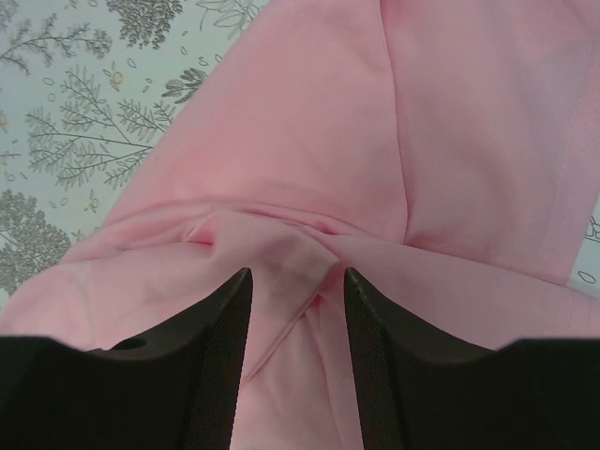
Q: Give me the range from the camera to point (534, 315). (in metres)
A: 0.156
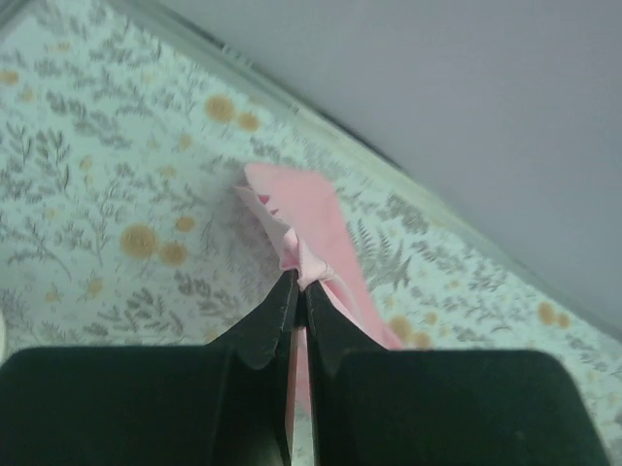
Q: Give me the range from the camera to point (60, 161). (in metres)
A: 0.423
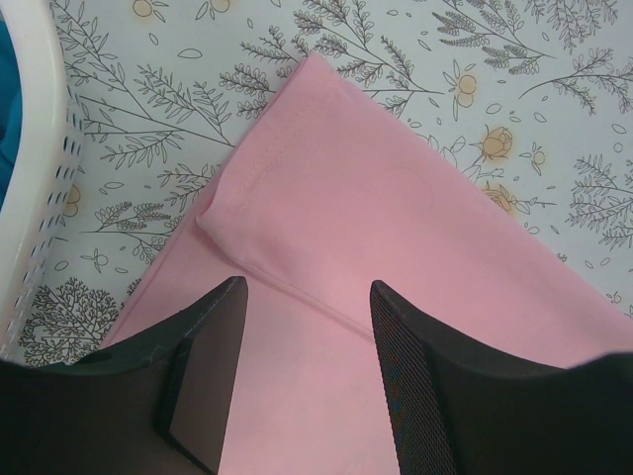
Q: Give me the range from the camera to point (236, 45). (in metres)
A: 0.193
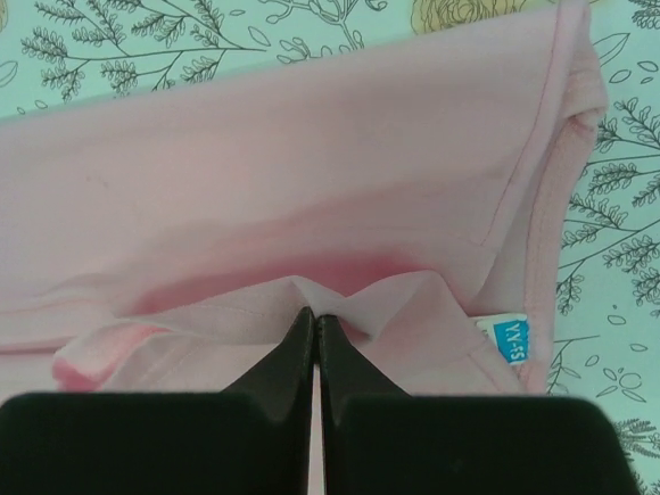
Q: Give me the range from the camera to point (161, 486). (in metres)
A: 0.029
